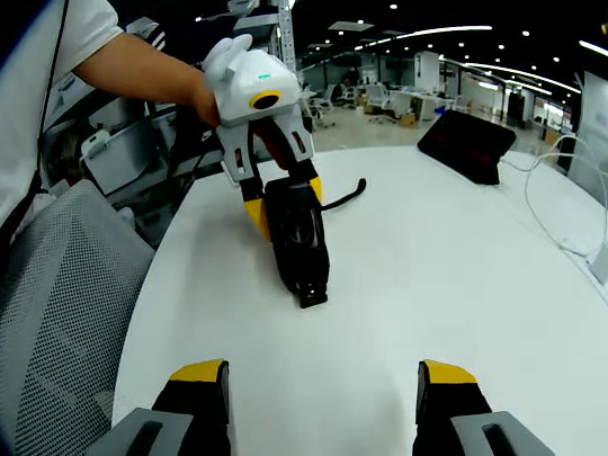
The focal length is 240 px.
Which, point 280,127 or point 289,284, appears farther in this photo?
point 280,127

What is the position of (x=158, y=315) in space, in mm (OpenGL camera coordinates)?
(-156, -88, -205)

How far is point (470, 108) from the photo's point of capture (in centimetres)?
371.4

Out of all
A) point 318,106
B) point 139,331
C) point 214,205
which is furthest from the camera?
point 318,106

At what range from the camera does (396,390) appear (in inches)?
5.02

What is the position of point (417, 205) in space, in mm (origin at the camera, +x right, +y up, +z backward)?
(161, 34, -314)

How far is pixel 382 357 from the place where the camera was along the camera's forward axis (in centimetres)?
15.1

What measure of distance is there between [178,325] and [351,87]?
550.4 cm

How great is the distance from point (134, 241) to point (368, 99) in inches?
198.87

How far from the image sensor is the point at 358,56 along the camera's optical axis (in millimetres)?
4329

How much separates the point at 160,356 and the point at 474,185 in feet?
1.73

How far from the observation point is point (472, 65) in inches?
133.17

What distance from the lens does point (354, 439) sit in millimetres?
104

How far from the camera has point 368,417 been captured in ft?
0.38

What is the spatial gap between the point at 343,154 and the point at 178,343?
478 mm

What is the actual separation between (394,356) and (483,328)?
87 mm

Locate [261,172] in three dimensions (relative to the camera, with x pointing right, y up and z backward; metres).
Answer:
(-0.091, 0.118, -0.494)

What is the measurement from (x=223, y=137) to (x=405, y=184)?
0.967ft

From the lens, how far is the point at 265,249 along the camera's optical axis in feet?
0.90

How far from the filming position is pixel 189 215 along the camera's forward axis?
0.37 metres

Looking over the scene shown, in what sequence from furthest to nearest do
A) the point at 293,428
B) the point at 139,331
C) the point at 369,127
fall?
the point at 369,127 → the point at 139,331 → the point at 293,428

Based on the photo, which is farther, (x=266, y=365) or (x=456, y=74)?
(x=456, y=74)

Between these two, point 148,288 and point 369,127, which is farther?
point 369,127
